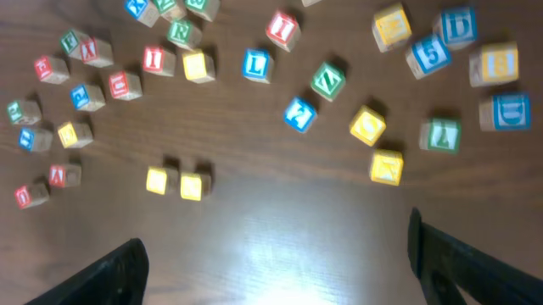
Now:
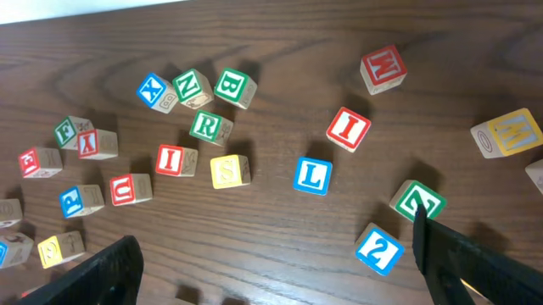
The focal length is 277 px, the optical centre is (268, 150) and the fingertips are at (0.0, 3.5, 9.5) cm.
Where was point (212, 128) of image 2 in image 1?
[184, 33]
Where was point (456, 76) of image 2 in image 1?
out of view
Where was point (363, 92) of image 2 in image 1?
[299, 5]
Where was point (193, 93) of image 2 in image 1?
[169, 6]
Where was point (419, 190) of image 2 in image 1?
[328, 71]
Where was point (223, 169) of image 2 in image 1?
[192, 63]
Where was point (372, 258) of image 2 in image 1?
[294, 121]
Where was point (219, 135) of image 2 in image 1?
[190, 40]
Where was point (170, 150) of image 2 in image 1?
[153, 52]
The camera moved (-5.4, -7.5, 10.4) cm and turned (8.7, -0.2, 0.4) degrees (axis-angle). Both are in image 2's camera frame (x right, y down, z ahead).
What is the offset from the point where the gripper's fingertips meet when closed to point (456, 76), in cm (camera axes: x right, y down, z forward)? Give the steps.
In image 1: out of view, so can't triangulate
Estimated depth: about 25.3 cm
Right of the camera: about 17.5 cm
Down from the camera: about -6.9 cm
From the fingertips = (right, down, depth) - fingertips = (17.5, -6.9, 25.3) - (0.0, 3.5, 9.5) = (17.5, -10.4, 15.8) cm
Is that point where the fingertips would close? no
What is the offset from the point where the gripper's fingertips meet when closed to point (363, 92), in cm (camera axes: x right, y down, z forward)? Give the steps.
In image 1: (299, 5)
Lens distortion: small
Without the rotation = (299, 5) rotated by (-8.7, 0.2, -0.4) degrees = (297, 55)
Parallax in x = 297 - 363 = -66 px
Pixels from centre = 297 - 268 = 29 px
Depth = (focal length * move right - pixels from centre * move ahead) / parallax = (277 * (-5.4) - 29 * 10.4) / (-66) = (-1495.8 - 301.6) / (-66) = -1797.4 / (-66) = 27.2 cm
Right of the camera = (x - centre x) * depth / focal length = (363 - 268) * 27.2 / 277 = 9.3 cm
Down from the camera = (y - centre y) * depth / focal length = (92 - 150) * 27.2 / 277 = -5.7 cm
From the fingertips = (right, down, depth) - fingertips = (9.3, -5.7, 27.2) - (0.0, 3.5, 9.5) = (9.3, -9.2, 17.7) cm
Is that point where the fingertips would close? no
